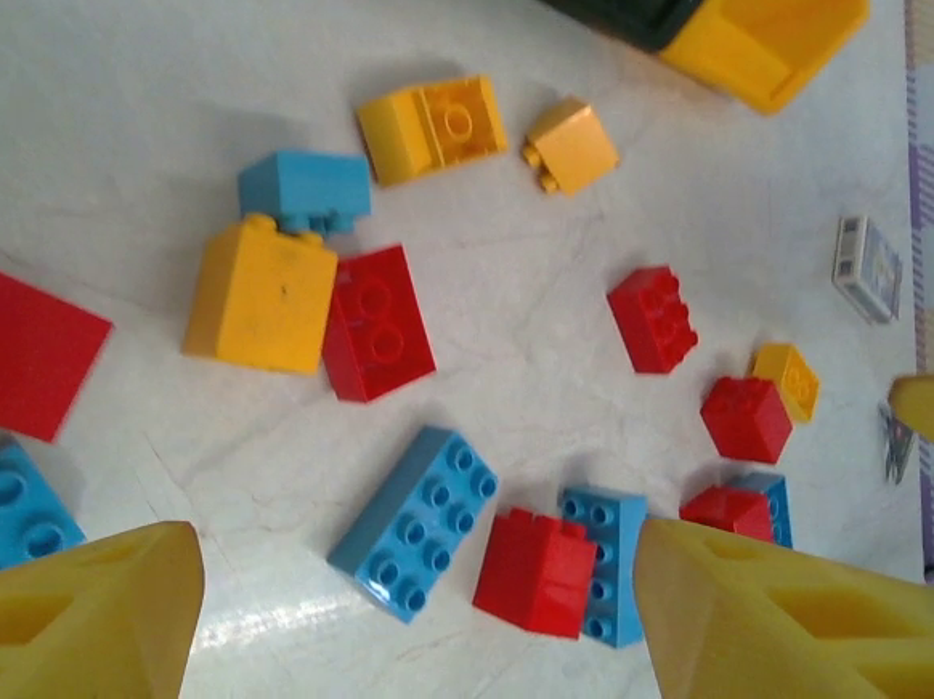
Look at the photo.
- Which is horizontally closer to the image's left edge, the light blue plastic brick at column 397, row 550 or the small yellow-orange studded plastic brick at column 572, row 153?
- The light blue plastic brick.
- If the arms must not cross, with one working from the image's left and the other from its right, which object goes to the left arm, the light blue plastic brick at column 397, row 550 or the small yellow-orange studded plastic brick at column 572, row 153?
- The light blue plastic brick.
